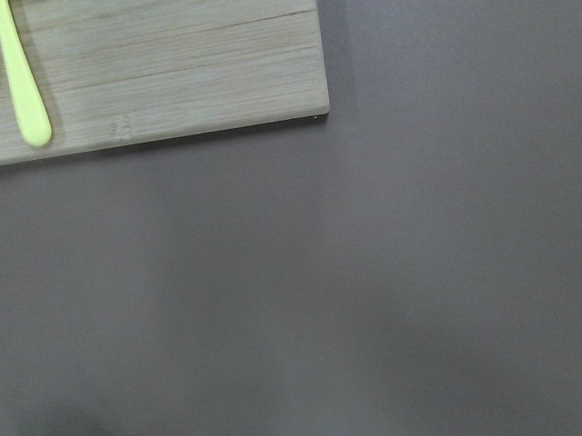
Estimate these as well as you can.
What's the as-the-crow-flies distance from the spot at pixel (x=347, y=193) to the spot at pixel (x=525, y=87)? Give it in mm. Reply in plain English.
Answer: I'd say 133 millimetres.
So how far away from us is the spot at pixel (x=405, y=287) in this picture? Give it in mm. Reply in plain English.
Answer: Approximately 293 millimetres.
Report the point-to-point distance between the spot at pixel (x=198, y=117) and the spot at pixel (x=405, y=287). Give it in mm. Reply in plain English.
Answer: roughly 184 millimetres
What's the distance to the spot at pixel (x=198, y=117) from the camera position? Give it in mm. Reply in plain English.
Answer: That's 284 millimetres.
